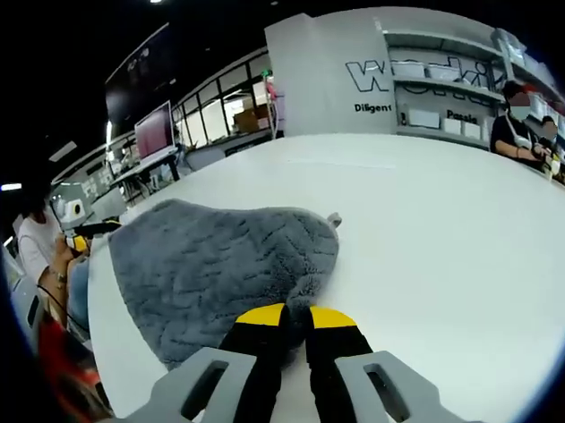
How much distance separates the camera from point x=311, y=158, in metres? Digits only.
0.535
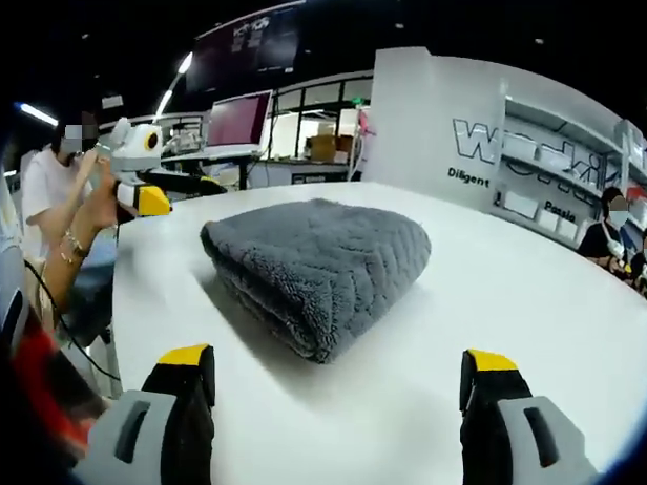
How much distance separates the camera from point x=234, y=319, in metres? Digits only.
0.168
